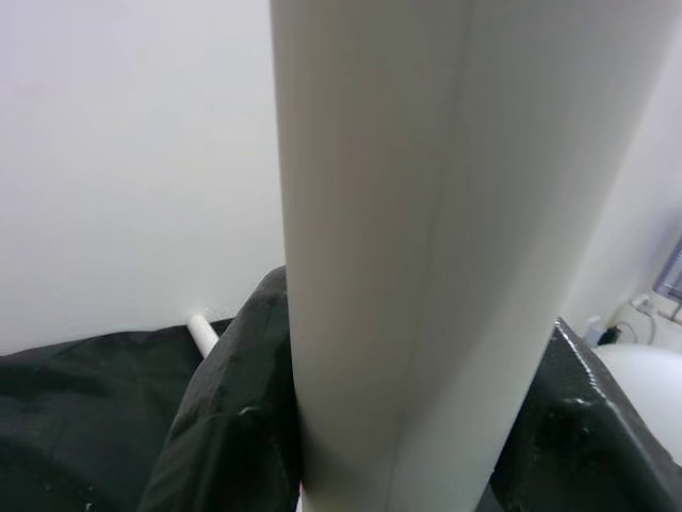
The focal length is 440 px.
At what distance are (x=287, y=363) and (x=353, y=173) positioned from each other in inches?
1.14

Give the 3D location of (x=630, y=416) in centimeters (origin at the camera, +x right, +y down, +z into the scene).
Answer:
(3.9, 2.2, 5.7)

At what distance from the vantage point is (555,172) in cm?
5.3

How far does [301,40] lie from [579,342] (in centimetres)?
6.0

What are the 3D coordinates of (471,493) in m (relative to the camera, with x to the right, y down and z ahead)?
(0.020, 0.037, 0.065)

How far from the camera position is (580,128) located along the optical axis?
2.02 inches

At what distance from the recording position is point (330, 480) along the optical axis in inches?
2.50

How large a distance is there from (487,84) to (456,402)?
3.9cm

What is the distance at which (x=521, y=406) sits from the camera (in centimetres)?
6.1

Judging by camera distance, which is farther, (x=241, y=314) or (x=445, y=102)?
(x=241, y=314)

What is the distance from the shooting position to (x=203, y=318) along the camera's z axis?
0.565 m

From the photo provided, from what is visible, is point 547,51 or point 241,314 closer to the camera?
point 547,51

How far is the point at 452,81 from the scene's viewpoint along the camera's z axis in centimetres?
4.8

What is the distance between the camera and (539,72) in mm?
48

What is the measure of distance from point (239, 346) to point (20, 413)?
467mm

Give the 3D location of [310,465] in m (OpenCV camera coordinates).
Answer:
(-0.005, 0.033, 0.065)

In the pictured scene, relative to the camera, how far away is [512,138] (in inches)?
1.99

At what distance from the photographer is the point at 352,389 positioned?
0.056m
